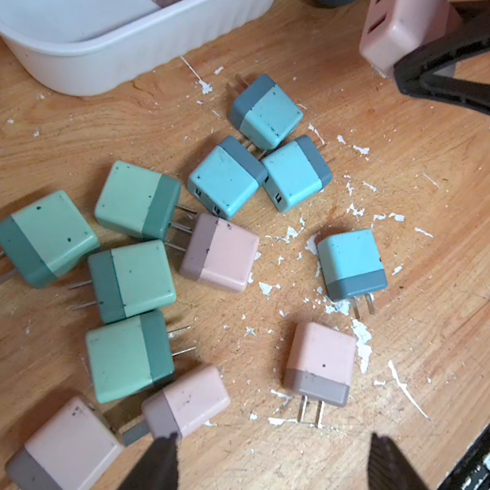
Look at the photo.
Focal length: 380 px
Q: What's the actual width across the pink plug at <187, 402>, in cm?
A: 2.7 cm
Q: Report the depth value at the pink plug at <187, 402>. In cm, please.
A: 21.2 cm
